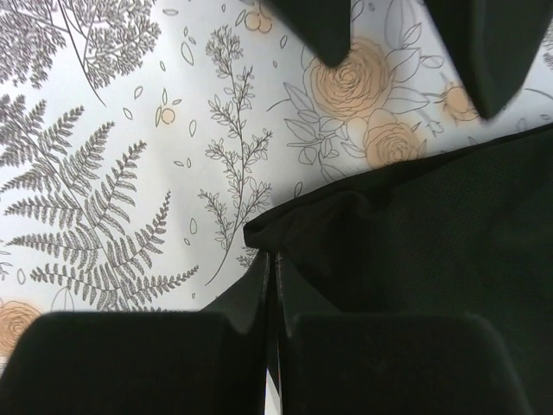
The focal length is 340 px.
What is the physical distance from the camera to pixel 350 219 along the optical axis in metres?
0.171

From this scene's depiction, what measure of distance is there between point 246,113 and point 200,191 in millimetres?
47

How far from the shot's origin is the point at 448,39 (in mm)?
72

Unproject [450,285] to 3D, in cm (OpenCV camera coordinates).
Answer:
(8.7, 3.7, 17.0)

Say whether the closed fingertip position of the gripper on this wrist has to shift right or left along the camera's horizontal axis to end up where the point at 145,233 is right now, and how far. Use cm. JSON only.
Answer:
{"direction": "left", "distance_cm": 7.0}

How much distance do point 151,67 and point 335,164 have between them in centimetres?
10.5

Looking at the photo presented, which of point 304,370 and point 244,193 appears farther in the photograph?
point 244,193

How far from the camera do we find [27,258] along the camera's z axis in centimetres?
19.4

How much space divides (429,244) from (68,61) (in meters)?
0.205

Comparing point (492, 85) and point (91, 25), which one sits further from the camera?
point (91, 25)

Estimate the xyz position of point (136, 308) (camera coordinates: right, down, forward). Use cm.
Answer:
(-8.1, 5.6, 19.4)

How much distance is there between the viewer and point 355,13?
0.520 ft

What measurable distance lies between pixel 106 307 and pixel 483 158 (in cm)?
21.5

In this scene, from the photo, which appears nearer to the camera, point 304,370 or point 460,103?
point 304,370

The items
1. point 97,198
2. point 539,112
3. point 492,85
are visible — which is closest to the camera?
point 492,85

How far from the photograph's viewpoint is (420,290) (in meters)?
0.170

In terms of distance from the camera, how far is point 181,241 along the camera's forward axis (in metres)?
0.185

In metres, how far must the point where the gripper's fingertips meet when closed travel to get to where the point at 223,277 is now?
0.049

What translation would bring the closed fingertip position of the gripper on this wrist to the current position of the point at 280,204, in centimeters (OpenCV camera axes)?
(0.3, -2.3, 2.7)

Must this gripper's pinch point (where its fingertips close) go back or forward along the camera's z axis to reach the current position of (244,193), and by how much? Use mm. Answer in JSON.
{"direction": "forward", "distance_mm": 28}

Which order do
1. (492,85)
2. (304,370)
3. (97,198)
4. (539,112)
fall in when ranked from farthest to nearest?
(97,198), (539,112), (492,85), (304,370)

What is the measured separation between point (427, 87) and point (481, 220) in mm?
70

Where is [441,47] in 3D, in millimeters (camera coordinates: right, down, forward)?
(77, -77, 158)

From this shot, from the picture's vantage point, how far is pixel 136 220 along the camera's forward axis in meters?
0.185

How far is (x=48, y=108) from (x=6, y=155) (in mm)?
37

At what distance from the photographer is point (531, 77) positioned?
0.158 meters

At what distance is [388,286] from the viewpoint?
0.564 ft
